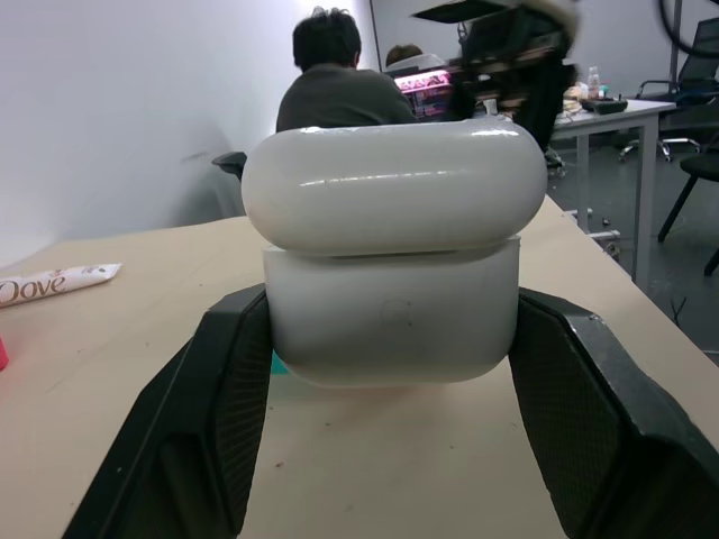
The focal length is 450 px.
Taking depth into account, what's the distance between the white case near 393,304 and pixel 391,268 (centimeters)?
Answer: 0.7 cm
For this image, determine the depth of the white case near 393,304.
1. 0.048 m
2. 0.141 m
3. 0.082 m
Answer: 3
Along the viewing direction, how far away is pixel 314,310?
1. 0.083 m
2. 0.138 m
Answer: 1
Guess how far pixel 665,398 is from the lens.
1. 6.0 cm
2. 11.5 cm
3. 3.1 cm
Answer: 1
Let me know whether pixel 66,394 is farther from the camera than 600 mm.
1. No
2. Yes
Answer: 1
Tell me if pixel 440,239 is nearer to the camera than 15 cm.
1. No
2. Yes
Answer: 2
